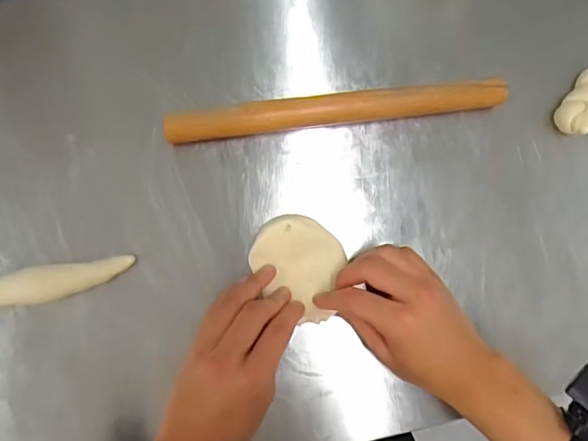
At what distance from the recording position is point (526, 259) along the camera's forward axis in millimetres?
448

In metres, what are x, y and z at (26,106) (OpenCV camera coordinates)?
(-0.221, -0.095, 0.426)

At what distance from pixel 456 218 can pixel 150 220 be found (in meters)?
0.27

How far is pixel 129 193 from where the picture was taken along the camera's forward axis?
0.42 meters

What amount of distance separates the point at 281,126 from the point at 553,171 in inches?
10.18

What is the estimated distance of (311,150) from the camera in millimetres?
436

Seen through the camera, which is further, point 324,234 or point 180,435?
point 324,234

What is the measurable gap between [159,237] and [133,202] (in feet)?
0.12

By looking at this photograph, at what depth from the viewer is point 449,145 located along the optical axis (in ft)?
1.46

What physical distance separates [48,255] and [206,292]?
0.432 feet

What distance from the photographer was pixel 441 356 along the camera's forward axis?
0.36 meters

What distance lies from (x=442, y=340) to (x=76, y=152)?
1.097 ft

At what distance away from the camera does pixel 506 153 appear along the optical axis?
1.473 ft

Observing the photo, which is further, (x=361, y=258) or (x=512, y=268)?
(x=512, y=268)

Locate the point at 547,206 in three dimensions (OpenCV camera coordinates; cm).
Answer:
(23.9, -1.3, 44.6)

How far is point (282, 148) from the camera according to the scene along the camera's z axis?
43.2 cm

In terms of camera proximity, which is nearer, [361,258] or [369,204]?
[361,258]

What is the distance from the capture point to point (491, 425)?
14.31 inches

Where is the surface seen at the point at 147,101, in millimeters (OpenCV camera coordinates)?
(-123, -101, 426)

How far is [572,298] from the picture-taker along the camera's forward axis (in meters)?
0.45

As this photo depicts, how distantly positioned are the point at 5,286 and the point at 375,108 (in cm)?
32.9
